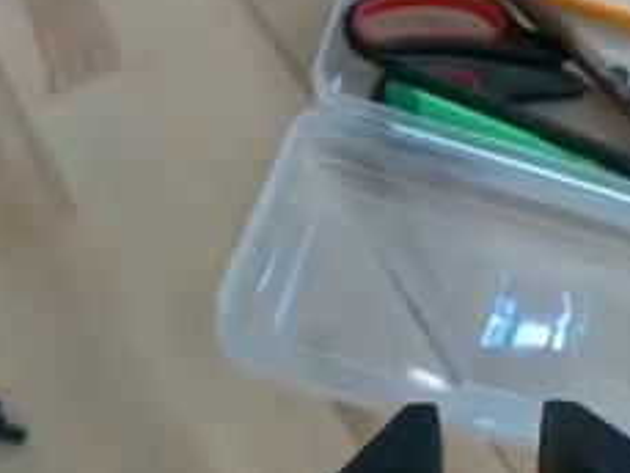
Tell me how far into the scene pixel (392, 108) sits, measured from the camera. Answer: 36.2 centimetres or so.
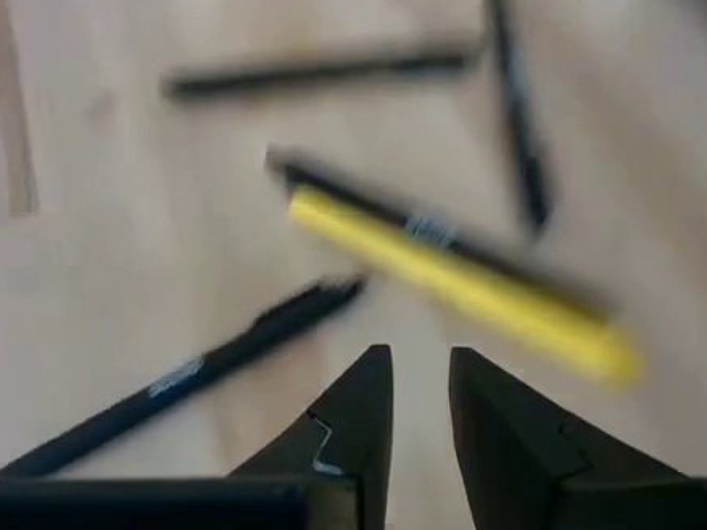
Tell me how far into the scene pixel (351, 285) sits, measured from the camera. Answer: 19.2 centimetres or so.
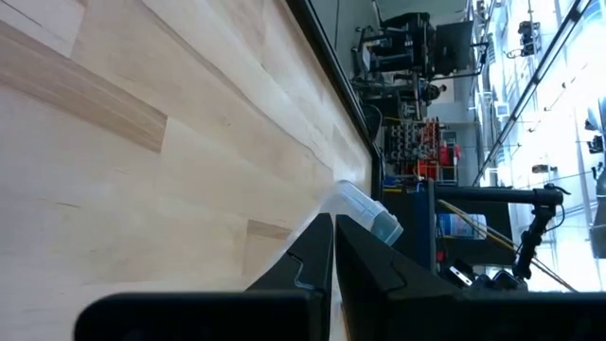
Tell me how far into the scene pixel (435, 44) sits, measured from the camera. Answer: 247.3 centimetres or so.
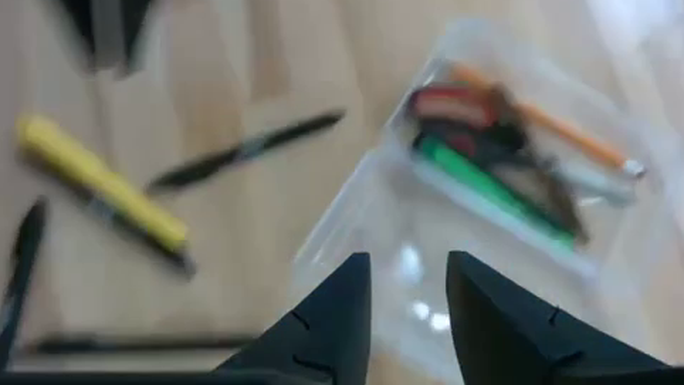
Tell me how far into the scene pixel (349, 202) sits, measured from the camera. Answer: 33.9 centimetres or so.
